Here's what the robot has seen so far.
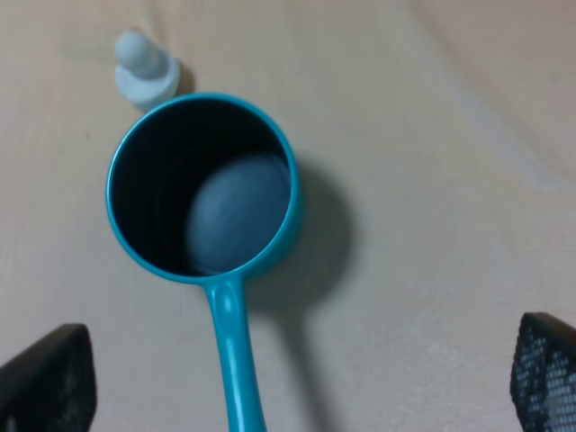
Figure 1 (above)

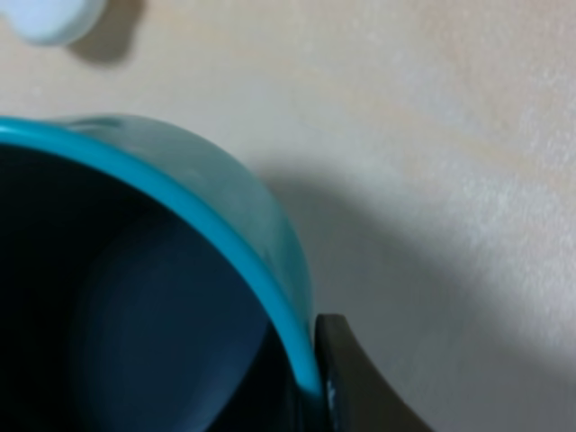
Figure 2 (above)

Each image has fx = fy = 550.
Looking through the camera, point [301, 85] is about 0.184 m away.
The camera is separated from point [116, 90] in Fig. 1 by 0.393 m.
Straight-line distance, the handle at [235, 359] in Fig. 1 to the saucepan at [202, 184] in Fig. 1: 0.138 m.
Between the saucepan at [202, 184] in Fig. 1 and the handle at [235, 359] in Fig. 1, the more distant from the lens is the saucepan.
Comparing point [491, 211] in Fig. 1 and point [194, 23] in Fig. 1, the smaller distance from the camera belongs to point [491, 211] in Fig. 1.
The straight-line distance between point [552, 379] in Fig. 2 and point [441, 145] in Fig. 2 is 0.092 m.
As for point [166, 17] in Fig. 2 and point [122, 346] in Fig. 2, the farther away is point [166, 17] in Fig. 2.
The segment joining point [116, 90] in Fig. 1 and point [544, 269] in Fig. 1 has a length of 0.307 m.
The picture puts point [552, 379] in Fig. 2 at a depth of 0.195 m.
